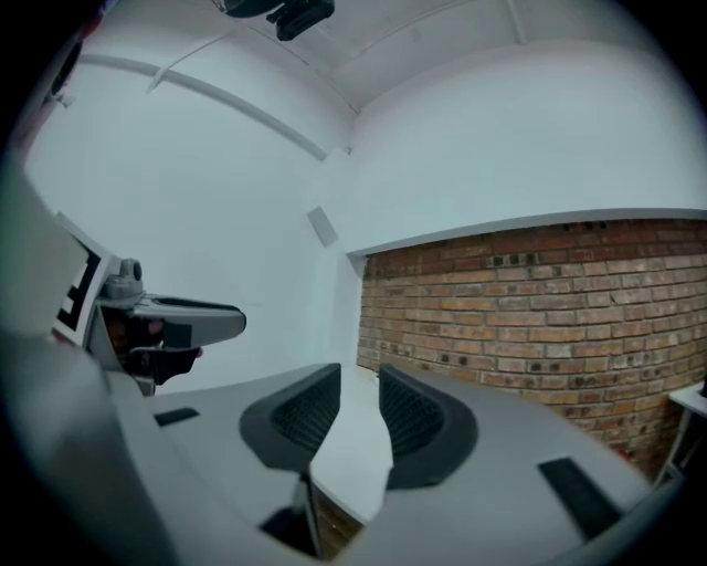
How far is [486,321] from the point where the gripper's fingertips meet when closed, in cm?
69.1

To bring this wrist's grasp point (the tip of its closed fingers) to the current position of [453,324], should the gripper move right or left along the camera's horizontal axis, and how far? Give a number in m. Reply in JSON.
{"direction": "right", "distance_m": 0.410}

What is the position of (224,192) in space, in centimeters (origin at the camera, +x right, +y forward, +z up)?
(-64.6, 61.4, 42.4)

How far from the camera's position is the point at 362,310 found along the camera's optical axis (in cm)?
99.1

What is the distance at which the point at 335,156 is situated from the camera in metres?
0.970

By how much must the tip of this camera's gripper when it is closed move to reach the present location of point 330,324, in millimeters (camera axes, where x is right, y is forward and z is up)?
(-144, 750, -177)

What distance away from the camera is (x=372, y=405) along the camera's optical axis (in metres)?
0.504

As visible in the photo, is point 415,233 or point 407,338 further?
point 407,338

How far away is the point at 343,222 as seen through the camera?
0.974 meters

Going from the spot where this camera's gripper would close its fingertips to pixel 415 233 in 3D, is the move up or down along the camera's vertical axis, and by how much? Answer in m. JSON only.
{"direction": "up", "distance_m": 0.258}

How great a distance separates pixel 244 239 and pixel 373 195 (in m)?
0.727

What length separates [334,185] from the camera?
0.947 meters

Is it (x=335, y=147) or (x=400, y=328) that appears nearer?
(x=400, y=328)

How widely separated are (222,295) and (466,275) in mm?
1069

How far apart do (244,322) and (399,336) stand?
0.769 meters

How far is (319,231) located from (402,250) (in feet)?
1.667

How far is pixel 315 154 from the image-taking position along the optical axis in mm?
1003

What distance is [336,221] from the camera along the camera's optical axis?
3.080ft

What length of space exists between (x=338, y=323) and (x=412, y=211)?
68.3 centimetres

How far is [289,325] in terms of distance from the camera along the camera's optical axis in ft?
2.724

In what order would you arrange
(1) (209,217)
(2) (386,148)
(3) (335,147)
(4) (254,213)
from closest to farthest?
1. (1) (209,217)
2. (4) (254,213)
3. (2) (386,148)
4. (3) (335,147)

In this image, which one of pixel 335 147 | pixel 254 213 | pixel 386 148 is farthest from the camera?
pixel 335 147

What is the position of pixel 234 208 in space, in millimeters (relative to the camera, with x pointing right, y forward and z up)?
(-601, 655, 351)

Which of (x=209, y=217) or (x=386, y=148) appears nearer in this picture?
(x=209, y=217)

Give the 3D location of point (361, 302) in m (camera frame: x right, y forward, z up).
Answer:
(0.015, 1.011, -0.131)

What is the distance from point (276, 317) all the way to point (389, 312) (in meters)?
0.587

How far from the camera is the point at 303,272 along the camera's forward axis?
0.917 m
